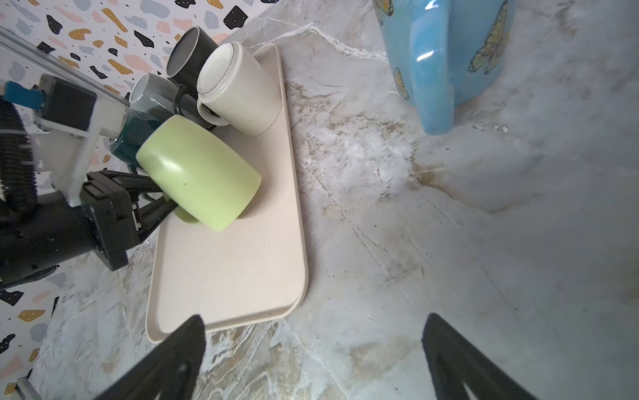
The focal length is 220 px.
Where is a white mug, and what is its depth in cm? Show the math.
Location: (238, 90)
Edges: (217, 114), (263, 67)
Size in the image = sqrt((263 - 217)**2 + (114 - 67)**2) = 66 px
Actual size ~ 8.1 cm
Distance = focal length * actual size / size in the image = 220 * 8.1 / 66 = 27.0 cm
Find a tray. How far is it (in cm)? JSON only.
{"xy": [235, 277], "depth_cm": 26.8}
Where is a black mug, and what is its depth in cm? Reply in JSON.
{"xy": [187, 52], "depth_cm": 29.9}
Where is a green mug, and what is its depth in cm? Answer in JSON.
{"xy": [200, 174], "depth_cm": 23.1}
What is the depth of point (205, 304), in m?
0.279
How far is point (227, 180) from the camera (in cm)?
24.0
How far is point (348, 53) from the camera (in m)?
0.283
